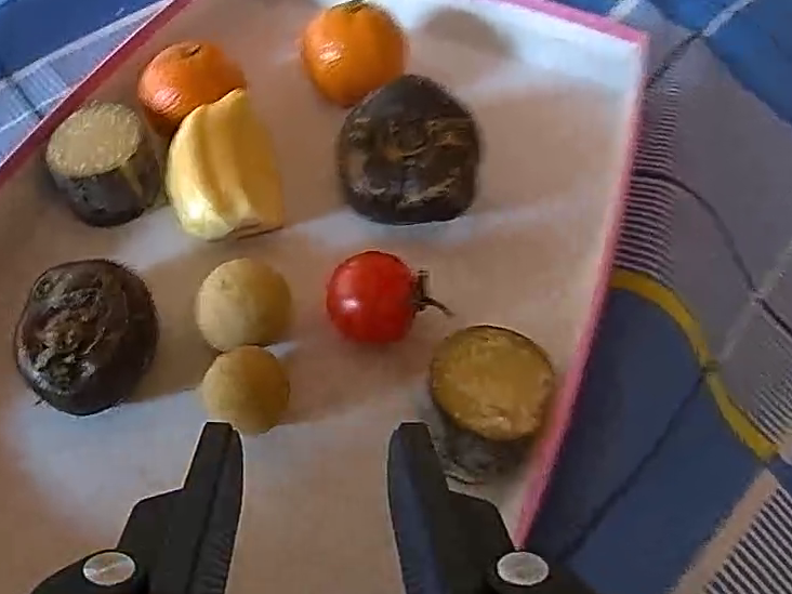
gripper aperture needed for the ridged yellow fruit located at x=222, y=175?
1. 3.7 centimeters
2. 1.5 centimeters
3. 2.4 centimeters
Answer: 1. 3.7 centimeters
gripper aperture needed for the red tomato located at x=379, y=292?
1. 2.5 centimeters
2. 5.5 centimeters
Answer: 1. 2.5 centimeters
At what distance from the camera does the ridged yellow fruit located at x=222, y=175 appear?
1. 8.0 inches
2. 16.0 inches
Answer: 1. 8.0 inches
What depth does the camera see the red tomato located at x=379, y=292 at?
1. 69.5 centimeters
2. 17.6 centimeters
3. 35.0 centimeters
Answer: 2. 17.6 centimeters
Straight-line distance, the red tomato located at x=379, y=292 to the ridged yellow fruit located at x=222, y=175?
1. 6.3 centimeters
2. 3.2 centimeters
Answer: 1. 6.3 centimeters
